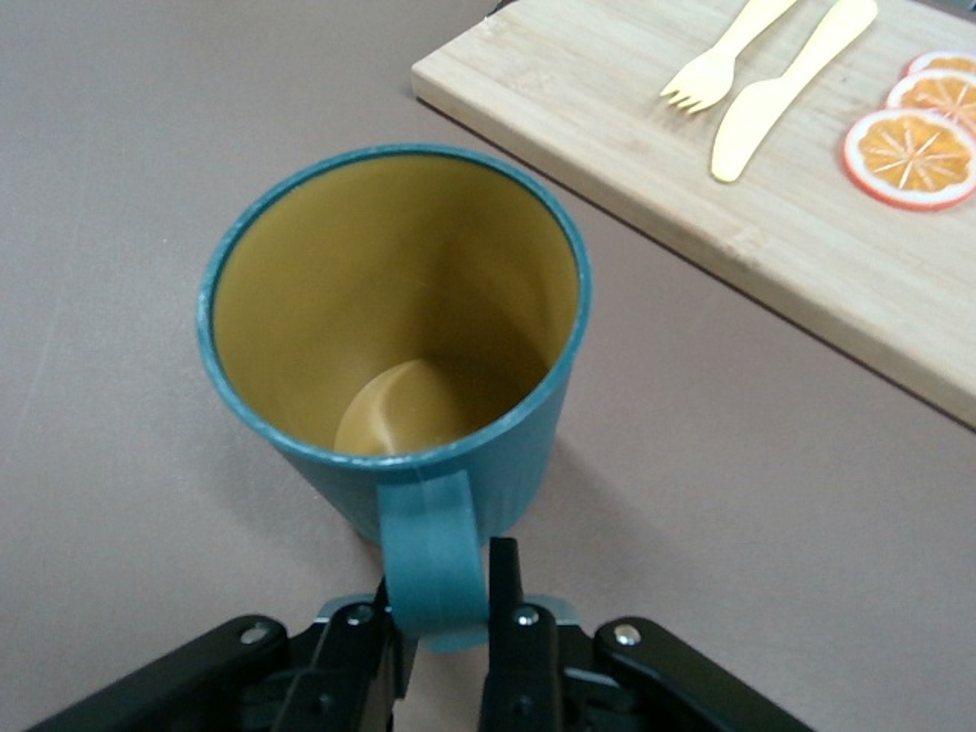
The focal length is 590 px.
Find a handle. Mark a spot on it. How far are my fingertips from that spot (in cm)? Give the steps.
Where the fingertips would meet: at (455, 596), depth ≈ 16.4 cm
Handle: at (429, 532), depth ≈ 10.8 cm
Ahead = object depth - fingertip depth = 10.8 - 16.4 = -5.6 cm
Right of the fingertips ≈ -0.1 cm
Down from the fingertips ≈ -3.3 cm
Total distance = sqrt(ahead^2 + right^2 + down^2) = sqrt((-5.6)^2 + (-0.1)^2 + (-3.3)^2) = 6.5 cm
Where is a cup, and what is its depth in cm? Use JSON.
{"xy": [394, 304], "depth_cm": 18.5}
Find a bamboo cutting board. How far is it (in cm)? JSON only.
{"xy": [557, 80], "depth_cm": 29.4}
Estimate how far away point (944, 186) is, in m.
0.25
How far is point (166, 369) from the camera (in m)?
0.23
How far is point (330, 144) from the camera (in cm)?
29.3
